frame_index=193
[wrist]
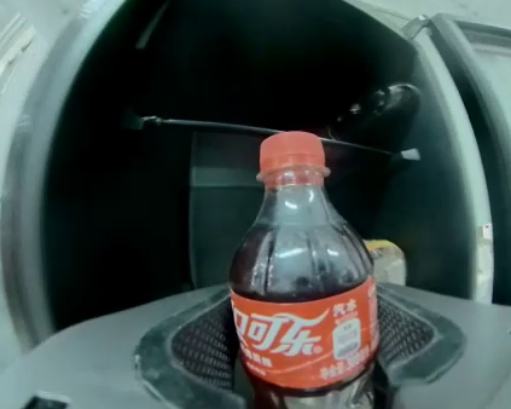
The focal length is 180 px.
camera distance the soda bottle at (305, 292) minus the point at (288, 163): -2.0 cm
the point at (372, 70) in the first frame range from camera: 18.8 cm
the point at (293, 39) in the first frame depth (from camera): 17.0 cm
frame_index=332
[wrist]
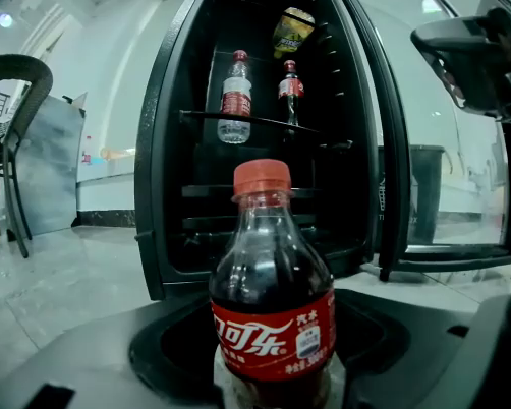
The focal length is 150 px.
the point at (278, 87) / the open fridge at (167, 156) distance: 34.8 cm
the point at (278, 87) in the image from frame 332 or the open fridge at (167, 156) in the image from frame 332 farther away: the point at (278, 87) in the image from frame 332
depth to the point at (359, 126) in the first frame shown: 23.3 cm
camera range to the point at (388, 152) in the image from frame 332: 19.5 cm
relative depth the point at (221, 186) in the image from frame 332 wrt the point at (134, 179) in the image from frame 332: 6.5 cm
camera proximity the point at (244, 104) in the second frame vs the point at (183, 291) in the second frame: the point at (183, 291) in the second frame
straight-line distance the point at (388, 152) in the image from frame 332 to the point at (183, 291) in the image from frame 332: 36.5 cm
